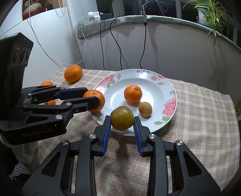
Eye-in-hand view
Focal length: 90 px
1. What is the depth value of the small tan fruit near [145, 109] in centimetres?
From the viewpoint of this photo, the small tan fruit near [145, 109] is 15.5 cm away.
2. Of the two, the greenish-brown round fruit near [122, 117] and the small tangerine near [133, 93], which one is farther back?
Between the greenish-brown round fruit near [122, 117] and the small tangerine near [133, 93], the greater distance from the camera belongs to the small tangerine.
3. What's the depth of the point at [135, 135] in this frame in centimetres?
The point at [135, 135] has a depth from the camera of 9.8 cm.
